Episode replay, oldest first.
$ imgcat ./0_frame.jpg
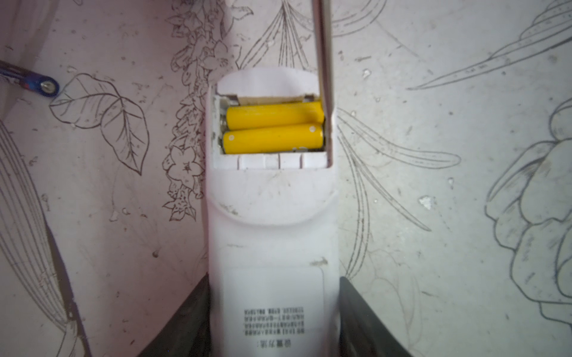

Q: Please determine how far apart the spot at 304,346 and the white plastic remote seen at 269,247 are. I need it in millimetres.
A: 39 millimeters
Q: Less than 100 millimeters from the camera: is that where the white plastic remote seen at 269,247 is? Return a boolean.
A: true
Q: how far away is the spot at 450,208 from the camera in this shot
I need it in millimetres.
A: 94 millimeters
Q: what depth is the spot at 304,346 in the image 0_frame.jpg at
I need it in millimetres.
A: 80 millimeters
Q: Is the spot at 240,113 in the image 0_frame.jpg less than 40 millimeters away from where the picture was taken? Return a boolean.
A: false
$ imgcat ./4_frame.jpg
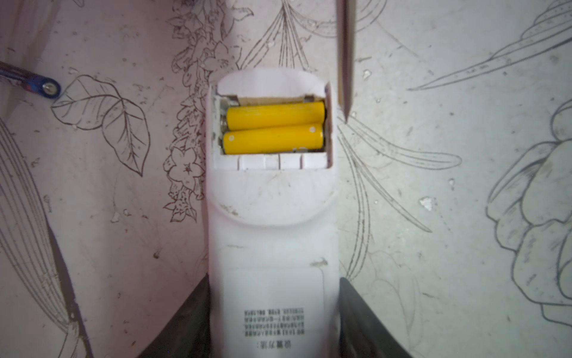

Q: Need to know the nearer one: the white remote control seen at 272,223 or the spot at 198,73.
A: the white remote control seen at 272,223
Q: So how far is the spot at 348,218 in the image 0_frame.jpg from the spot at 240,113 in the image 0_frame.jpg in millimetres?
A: 69 millimeters
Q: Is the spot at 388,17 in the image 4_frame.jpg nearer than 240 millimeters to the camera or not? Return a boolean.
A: true
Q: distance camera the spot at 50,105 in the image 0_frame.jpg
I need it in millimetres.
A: 113 millimeters
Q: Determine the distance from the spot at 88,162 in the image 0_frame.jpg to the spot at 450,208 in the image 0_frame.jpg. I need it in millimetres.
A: 186 millimeters
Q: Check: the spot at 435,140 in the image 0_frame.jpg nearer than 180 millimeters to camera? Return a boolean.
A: true
